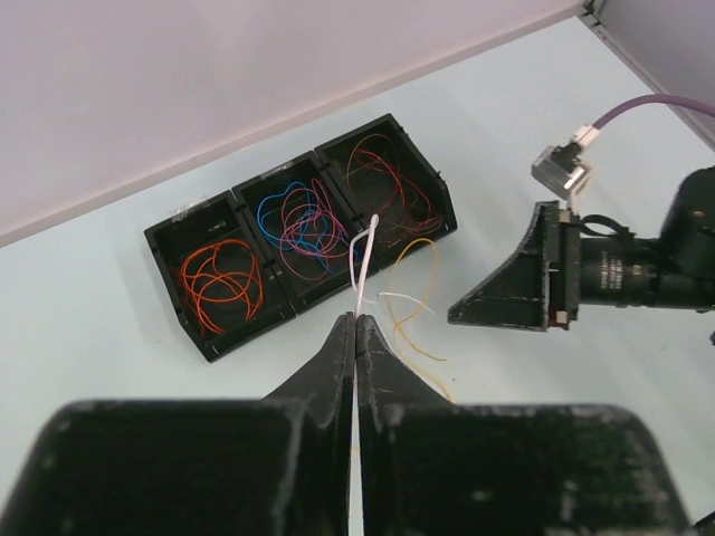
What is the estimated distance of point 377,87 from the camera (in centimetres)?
74.0

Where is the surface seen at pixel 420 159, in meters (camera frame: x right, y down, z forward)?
(0.081, -0.142, 0.575)

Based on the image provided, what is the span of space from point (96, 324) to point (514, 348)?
21.80 inches

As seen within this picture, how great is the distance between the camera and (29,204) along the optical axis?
2.105 feet

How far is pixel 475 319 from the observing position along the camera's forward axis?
0.361 meters

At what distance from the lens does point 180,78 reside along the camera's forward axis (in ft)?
1.891

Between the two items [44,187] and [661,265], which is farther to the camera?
[44,187]

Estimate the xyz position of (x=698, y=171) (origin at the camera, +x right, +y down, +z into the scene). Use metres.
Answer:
(0.225, -0.062, 0.284)

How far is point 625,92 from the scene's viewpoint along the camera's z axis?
0.709 meters

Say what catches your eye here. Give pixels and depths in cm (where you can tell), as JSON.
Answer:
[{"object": "black plastic three-compartment tray", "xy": [229, 341], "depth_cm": 52.8}, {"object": "thin white cable", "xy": [365, 256]}]

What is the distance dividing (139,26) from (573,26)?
713 millimetres

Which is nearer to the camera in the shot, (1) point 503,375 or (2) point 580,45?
(1) point 503,375

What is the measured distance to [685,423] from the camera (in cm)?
50.4

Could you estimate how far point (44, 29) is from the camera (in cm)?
46.0

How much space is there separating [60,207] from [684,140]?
0.971 m

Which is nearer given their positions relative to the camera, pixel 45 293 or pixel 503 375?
pixel 503 375

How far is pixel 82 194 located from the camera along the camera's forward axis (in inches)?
26.35

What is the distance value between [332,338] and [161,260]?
18.77 inches
